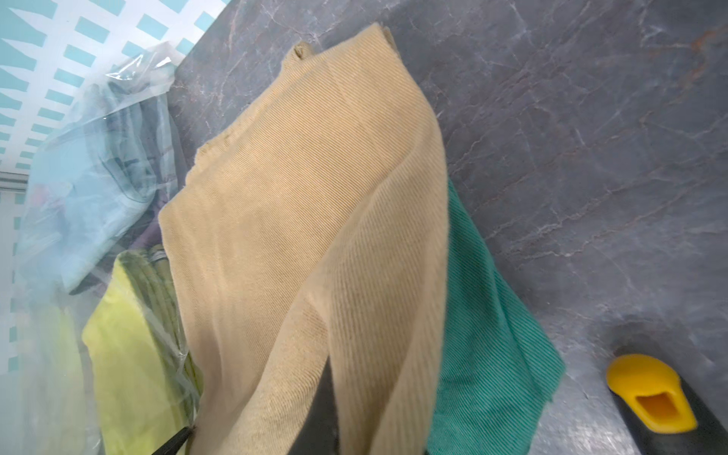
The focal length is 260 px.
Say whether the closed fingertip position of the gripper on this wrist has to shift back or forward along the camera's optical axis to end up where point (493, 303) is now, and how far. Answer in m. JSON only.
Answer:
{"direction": "forward", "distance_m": 0.031}

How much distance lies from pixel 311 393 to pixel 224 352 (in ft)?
0.397

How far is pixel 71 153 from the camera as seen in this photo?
0.366 metres

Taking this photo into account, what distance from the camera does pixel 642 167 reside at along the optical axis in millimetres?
135

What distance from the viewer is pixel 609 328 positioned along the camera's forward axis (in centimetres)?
13.8

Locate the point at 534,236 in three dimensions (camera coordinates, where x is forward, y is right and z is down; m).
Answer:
(0.158, 0.109, 0.009)

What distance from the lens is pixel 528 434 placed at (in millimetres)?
116

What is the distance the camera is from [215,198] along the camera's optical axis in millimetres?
208

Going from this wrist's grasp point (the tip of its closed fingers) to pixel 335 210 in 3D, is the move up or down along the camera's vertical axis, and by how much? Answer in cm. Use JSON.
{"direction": "up", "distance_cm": 5.6}

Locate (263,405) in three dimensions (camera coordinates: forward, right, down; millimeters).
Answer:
(131, -49, 88)

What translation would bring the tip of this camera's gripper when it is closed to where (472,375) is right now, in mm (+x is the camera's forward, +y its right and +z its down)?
(30, 55, 21)

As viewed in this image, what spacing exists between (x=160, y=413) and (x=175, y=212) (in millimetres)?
232

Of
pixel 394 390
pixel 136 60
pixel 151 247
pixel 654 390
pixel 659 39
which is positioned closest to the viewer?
pixel 394 390

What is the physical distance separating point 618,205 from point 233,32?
0.432 meters

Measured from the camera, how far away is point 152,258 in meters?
0.363

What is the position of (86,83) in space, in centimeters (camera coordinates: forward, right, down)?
(43.9, -47.2, -22.1)

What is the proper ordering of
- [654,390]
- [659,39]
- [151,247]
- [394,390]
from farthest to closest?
[151,247] → [659,39] → [654,390] → [394,390]

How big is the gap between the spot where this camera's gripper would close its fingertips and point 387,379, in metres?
0.025

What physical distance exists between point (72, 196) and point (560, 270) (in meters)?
0.584

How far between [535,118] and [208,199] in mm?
246

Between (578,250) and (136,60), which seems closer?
(578,250)

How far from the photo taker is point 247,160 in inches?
7.42

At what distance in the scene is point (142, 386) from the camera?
0.313 meters

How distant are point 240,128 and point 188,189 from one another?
0.247ft

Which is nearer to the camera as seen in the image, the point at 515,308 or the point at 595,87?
the point at 515,308

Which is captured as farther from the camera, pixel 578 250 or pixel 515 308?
pixel 578 250

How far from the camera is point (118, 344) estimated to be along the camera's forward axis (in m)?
0.354
